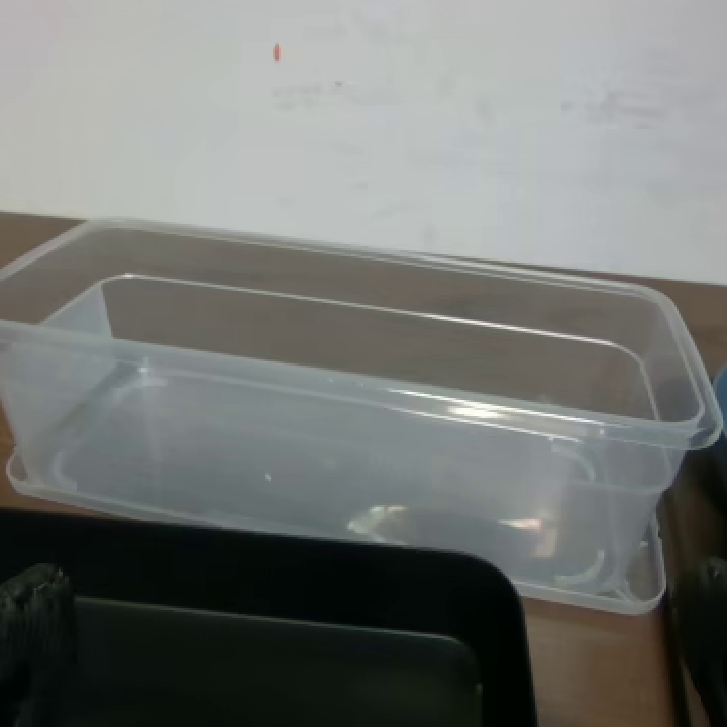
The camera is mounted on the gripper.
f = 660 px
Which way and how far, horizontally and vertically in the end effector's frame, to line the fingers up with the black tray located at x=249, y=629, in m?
left: 0.050 meters and down: 0.145 meters
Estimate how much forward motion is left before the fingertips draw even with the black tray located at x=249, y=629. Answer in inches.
4.9 inches
